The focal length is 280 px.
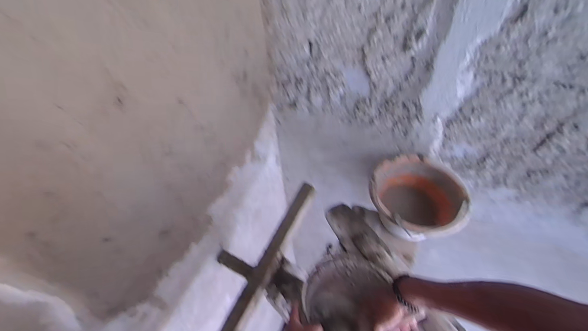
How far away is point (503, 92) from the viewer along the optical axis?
25.30 inches

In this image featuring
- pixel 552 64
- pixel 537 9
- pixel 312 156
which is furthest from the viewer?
pixel 312 156

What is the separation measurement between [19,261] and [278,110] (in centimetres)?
73.6

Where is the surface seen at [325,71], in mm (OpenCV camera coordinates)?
(90, -266, 798)

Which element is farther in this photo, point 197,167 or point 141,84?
point 197,167

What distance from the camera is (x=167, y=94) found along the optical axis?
521mm

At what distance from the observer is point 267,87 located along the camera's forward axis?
88.8 centimetres

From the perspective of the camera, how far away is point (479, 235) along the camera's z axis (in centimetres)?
106.4

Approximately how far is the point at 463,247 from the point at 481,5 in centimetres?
95.9

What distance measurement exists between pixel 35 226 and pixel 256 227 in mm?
844

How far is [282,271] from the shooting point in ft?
2.81

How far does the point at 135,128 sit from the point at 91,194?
0.399 feet

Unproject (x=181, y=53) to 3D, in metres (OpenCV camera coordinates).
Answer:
(-0.210, -0.210, 0.529)

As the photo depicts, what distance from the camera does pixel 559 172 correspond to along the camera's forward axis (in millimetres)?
744

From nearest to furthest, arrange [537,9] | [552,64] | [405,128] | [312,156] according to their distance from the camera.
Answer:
[537,9] → [552,64] → [405,128] → [312,156]

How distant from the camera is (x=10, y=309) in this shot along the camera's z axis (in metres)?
0.38

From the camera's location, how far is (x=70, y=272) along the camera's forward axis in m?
0.44

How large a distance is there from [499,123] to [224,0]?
715 millimetres

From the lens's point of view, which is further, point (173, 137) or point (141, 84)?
point (173, 137)

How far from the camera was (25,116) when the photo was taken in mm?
333

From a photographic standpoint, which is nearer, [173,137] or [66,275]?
[66,275]

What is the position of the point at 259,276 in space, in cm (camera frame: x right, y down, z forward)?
(-10.2, 33.0, 84.1)

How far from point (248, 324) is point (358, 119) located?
4.685 feet
